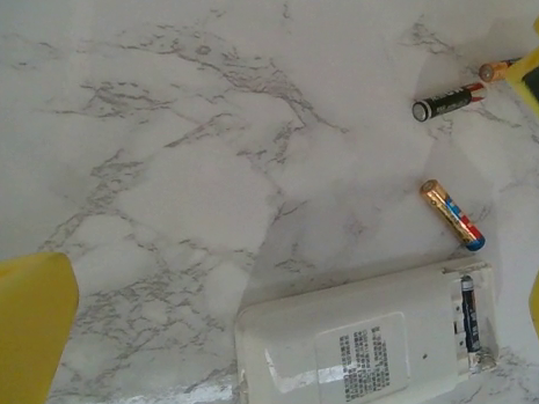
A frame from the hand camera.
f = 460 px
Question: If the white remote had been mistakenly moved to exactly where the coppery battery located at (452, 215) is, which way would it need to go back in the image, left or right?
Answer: left

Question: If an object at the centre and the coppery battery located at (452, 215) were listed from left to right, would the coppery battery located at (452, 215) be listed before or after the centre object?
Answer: after

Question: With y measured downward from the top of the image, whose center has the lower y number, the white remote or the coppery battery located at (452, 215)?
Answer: the coppery battery

